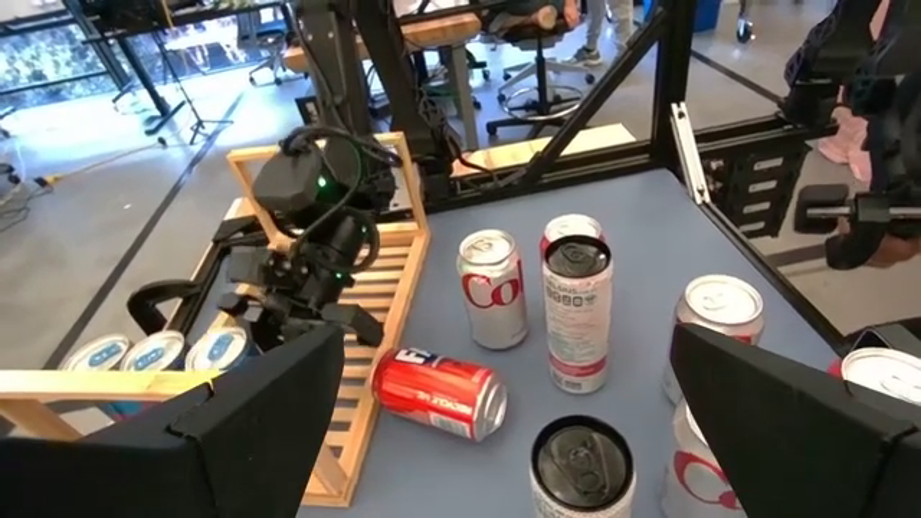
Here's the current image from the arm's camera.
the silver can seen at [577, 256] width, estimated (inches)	2.1
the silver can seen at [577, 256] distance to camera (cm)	38.2
